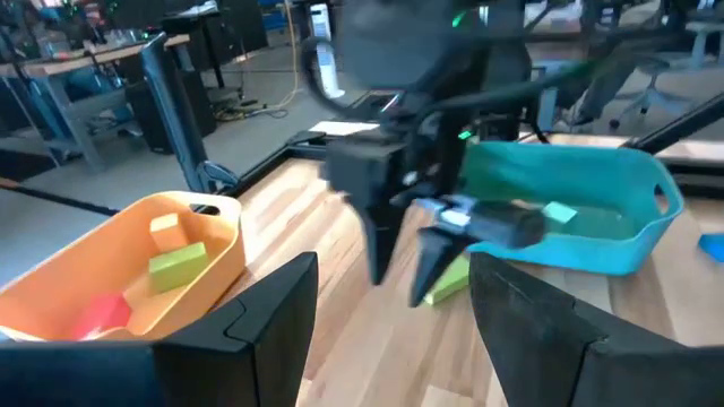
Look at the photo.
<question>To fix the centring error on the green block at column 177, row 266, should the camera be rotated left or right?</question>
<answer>left</answer>
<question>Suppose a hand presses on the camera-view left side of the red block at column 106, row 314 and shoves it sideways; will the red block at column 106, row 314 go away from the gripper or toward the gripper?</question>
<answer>toward the gripper</answer>
